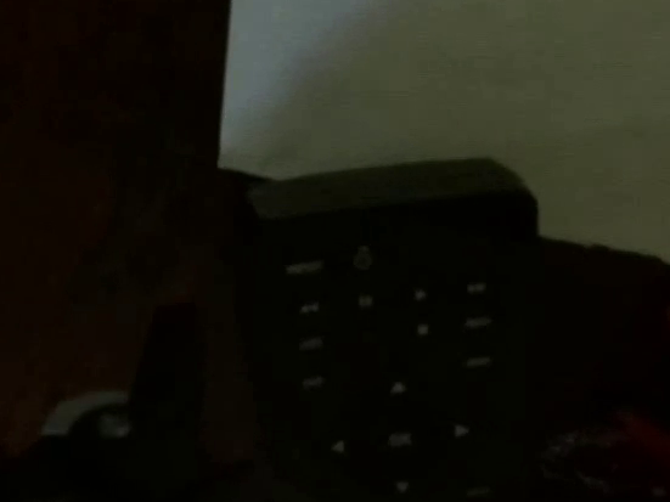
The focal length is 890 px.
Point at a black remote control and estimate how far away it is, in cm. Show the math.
Pixel: (388, 269)
Edges: (246, 348), (529, 341)
Apparent size = √((529 − 246)² + (348 − 341)²) = 283 px
Physical size ≈ 5.5 cm
Depth = focal length × physical size ÷ apparent size = 890 × 5.5 ÷ 283 = 17.3 cm
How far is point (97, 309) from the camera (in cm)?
19.1
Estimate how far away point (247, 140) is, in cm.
17.7
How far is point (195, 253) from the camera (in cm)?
18.7
